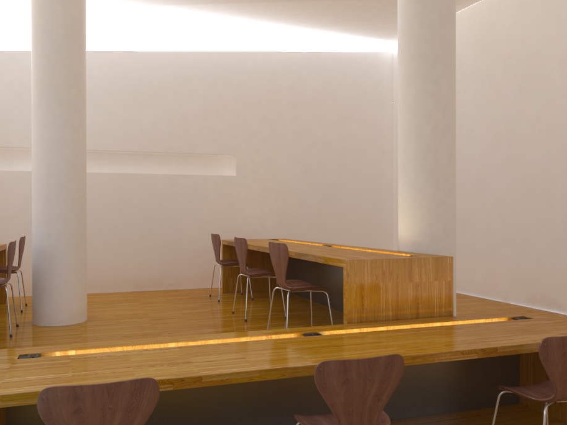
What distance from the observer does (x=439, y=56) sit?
4047 millimetres

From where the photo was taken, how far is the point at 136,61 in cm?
645

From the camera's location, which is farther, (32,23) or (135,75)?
(135,75)

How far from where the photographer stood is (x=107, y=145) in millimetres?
6324

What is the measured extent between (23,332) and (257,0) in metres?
4.06

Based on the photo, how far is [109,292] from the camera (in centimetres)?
632

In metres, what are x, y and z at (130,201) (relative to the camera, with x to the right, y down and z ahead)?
(-1.78, -0.13, 6.41)

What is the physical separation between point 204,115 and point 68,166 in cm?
256

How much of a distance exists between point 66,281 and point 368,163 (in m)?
4.41

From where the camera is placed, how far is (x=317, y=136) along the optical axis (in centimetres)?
723

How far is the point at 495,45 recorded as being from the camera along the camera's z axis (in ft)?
18.8

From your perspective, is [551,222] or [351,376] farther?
[551,222]

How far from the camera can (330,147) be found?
287 inches

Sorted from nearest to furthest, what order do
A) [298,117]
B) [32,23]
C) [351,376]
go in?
[351,376] < [32,23] < [298,117]

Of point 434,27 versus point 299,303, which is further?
point 299,303

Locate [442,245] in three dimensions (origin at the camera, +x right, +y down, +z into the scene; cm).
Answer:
(116, 24, 404)

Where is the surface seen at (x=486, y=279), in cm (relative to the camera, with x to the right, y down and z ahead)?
(214, 71, 586)

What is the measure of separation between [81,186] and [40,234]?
500 mm

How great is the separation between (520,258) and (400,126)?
2.16 m

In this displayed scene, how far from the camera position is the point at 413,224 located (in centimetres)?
408

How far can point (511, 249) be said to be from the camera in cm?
553

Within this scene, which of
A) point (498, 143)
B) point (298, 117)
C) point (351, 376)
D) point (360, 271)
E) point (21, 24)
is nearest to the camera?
point (351, 376)

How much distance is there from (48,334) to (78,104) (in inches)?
72.7
